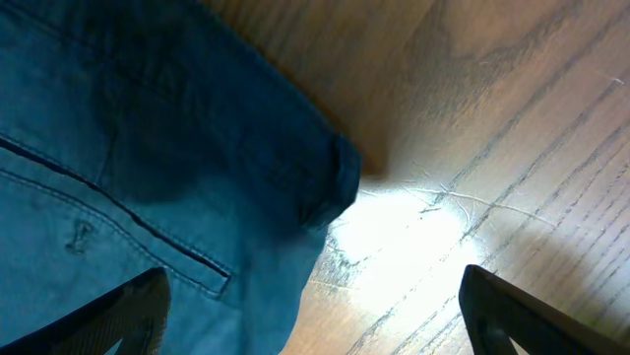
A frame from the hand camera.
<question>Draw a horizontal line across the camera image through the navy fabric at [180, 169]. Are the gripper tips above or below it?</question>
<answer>below</answer>
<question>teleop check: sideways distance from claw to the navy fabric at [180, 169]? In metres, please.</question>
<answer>left 0.058 m</answer>
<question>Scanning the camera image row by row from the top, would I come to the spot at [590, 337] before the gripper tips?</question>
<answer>no</answer>
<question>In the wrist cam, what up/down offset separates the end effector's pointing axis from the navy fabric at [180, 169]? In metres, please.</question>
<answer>up 0.016 m</answer>
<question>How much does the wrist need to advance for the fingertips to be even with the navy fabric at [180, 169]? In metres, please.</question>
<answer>0.057 m</answer>
